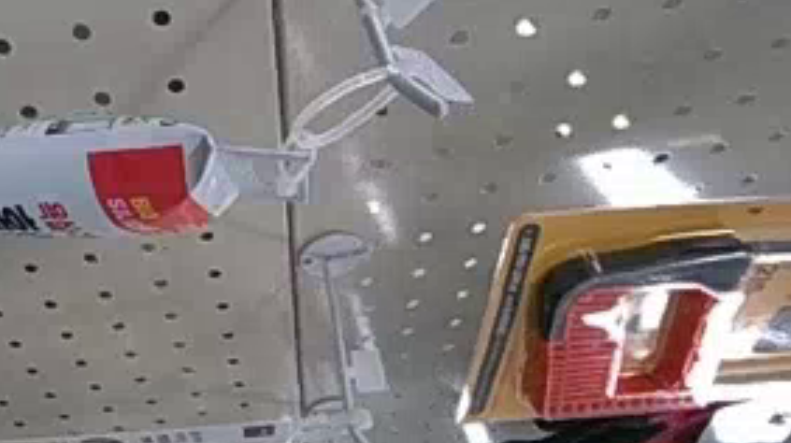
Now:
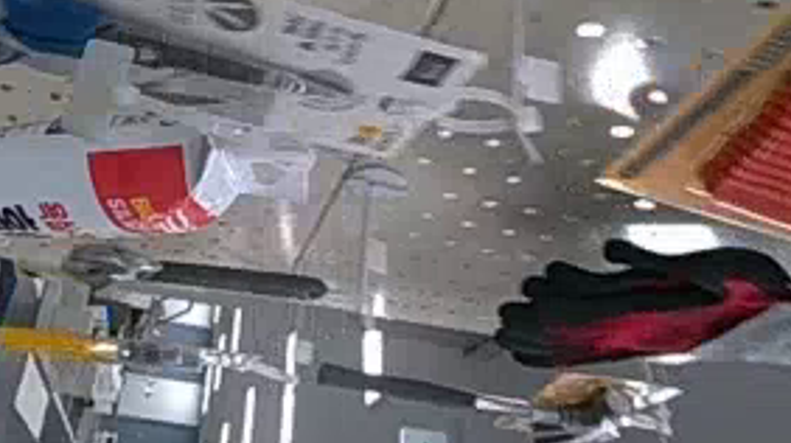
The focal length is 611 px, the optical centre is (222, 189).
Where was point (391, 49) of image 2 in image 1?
[223, 431]
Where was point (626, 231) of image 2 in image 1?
hidden
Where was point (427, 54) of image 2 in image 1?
[249, 427]
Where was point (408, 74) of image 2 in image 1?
[247, 436]
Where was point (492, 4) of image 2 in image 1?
[332, 284]
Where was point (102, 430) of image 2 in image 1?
out of view
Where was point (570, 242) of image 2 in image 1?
hidden
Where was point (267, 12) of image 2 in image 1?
[125, 438]
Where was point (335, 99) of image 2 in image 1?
out of view
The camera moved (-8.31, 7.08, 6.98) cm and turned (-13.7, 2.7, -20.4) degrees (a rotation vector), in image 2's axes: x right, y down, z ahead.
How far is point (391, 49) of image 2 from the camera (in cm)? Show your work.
Match in image 1: (223, 431)
Lens distortion: small
Corrected for the turn = (223, 431) rotated by (13.7, -2.7, 20.4) degrees = (141, 259)
Shift in x = 141 - 391 = -250 px
Pixels from centre = 141 - 222 = -81 px
Depth = (focal length * move right - pixels from centre * move ahead) / shift = (611 * (-8.31) - (-81) * 6.98) / (-250) = (-5077.41 - (-565.38)) / (-250) = -4512.03 / (-250) = 18.0 cm
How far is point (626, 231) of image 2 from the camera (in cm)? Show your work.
Match in image 1: hidden, so can't triangulate
Estimated depth ≈ 41.2 cm
